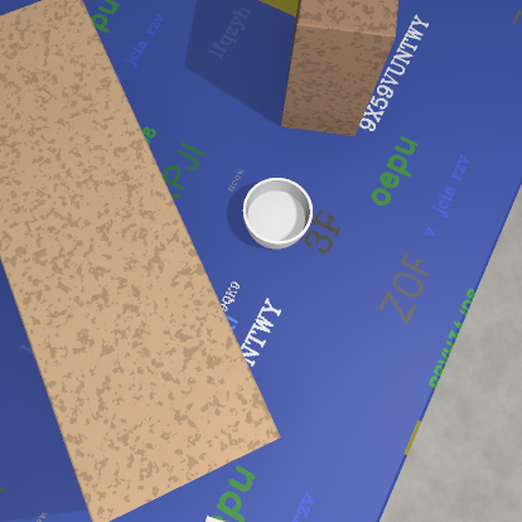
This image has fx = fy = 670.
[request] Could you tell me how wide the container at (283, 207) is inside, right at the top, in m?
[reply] 0.037
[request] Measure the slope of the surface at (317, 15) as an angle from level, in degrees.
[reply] 0
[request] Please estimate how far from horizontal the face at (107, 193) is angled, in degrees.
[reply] 0
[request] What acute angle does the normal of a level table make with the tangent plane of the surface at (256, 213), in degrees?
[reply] 89
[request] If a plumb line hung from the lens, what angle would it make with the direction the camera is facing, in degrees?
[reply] 14
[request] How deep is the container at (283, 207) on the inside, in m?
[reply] 0.014
